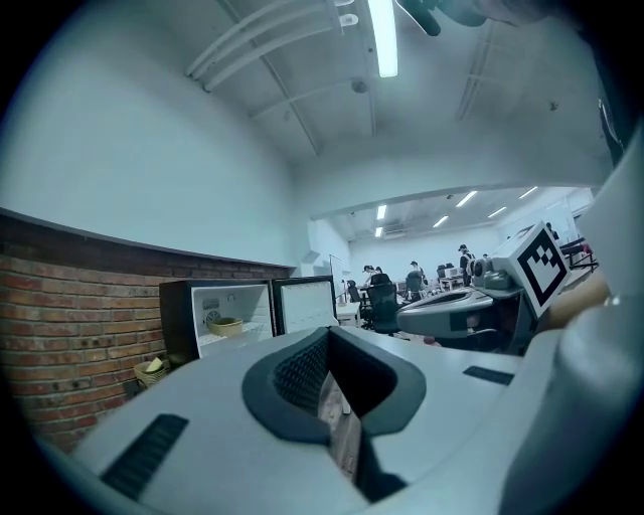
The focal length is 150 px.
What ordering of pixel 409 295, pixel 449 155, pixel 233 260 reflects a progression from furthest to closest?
pixel 409 295
pixel 449 155
pixel 233 260

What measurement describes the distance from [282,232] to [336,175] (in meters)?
1.220

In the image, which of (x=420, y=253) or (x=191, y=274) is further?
(x=420, y=253)

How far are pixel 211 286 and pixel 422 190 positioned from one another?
2338 millimetres

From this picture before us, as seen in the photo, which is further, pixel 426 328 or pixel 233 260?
pixel 233 260

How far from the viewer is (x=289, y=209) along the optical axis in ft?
7.020

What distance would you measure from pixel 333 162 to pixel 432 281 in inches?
176.11

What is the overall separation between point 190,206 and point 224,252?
0.401 m

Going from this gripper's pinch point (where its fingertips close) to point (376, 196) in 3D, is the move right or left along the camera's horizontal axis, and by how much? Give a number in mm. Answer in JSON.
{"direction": "right", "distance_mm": 720}

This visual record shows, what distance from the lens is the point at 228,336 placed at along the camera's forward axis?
52.2 centimetres

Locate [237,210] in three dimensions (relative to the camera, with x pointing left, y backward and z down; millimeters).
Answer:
(735, -1180, -379)

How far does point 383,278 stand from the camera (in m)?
2.624

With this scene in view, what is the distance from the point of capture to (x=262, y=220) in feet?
4.913

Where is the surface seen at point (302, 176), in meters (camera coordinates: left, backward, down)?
(0.353, -2.367, -1.312)

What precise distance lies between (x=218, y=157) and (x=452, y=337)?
1580 millimetres

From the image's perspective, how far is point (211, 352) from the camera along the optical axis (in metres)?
0.423

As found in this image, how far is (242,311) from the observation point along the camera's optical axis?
776 mm

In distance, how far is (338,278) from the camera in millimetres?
3439

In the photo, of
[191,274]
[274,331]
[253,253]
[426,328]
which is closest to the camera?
[426,328]

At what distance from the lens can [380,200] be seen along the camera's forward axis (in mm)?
1930

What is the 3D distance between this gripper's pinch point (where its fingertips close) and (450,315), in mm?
112

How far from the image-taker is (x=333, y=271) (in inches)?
126.36

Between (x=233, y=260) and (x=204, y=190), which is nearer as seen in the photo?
(x=204, y=190)

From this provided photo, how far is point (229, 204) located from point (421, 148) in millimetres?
2591

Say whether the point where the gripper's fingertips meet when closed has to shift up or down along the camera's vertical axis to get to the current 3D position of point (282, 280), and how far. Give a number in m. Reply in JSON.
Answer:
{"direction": "down", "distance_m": 0.080}

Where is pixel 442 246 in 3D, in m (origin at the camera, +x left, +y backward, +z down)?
(-3.827, -4.174, -0.251)

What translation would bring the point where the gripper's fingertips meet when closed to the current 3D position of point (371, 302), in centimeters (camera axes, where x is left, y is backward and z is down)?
(-81.4, -234.8, 75.8)
